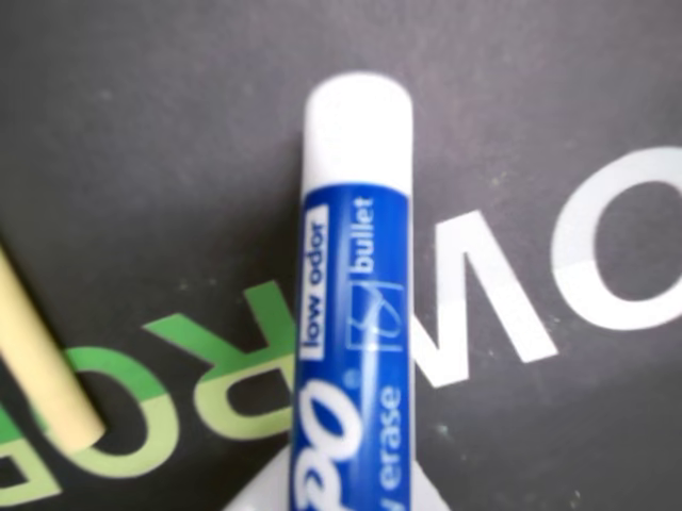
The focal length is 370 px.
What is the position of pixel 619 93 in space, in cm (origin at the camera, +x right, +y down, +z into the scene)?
(5.3, -3.2, 6.9)

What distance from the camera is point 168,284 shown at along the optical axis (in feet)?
0.275

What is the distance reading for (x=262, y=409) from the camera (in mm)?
94

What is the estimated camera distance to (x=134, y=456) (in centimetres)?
10.0

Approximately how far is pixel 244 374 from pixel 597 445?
9.3 cm

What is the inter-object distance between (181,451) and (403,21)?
0.113 meters

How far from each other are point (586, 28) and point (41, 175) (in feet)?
0.360

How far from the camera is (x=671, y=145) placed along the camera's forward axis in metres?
0.072

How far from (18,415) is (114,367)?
0.111 ft

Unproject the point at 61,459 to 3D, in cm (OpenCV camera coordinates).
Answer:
(-7.7, 5.5, 10.1)

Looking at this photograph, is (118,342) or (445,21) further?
(118,342)

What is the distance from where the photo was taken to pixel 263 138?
7.3 centimetres

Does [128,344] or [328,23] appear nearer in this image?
[328,23]

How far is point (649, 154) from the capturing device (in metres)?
0.073

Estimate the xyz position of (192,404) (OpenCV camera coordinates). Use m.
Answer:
(-0.037, 0.036, 0.094)

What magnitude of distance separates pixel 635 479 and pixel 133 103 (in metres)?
0.154

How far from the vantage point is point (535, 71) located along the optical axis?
6.9cm

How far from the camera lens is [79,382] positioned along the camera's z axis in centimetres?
9.3

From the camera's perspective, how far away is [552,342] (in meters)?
0.087

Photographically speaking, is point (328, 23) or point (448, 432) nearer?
point (328, 23)
